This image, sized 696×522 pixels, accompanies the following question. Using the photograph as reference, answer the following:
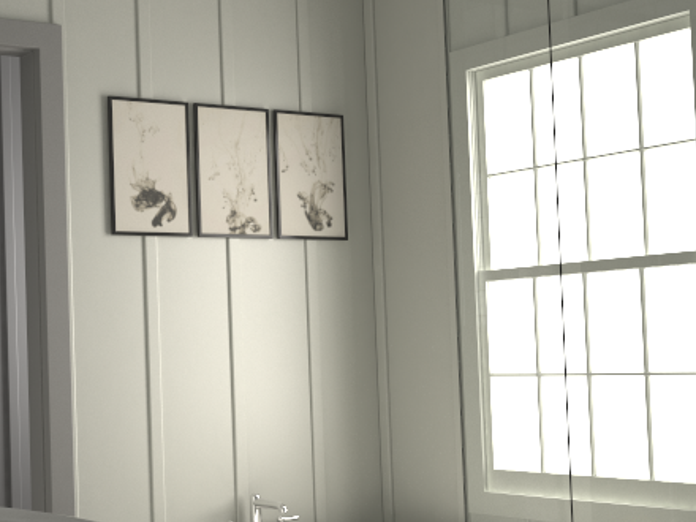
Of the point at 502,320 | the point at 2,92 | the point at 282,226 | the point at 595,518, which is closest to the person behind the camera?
the point at 595,518

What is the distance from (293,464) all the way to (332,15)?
1.65 m

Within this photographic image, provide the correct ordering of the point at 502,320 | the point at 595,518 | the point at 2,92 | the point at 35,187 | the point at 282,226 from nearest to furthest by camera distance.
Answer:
the point at 595,518 → the point at 502,320 → the point at 35,187 → the point at 282,226 → the point at 2,92

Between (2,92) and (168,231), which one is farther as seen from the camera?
(2,92)

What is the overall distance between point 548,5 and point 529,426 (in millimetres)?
879

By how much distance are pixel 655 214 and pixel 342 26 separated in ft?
8.71

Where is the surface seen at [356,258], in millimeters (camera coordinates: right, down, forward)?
(28, -8, 5203)

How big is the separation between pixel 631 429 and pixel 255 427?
2.24 meters

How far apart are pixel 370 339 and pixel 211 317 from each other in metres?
0.71

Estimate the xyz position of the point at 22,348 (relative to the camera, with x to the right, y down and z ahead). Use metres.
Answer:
(-1.36, 0.37, 5.73)

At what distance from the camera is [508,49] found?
308cm

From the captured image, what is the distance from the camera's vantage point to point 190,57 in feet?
15.8

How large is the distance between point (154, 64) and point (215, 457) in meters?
1.36

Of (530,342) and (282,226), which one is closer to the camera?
(530,342)

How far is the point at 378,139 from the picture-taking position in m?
5.25

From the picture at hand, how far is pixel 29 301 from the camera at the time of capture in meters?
4.43

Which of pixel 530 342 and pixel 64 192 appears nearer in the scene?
pixel 530 342

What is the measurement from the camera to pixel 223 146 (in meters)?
4.84

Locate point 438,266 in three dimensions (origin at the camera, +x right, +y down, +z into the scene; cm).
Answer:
(31, 2, 499)

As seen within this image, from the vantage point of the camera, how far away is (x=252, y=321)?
4.88 m

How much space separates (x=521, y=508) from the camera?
3.03 metres

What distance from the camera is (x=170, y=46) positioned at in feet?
15.6

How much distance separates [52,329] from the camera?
4.36 metres
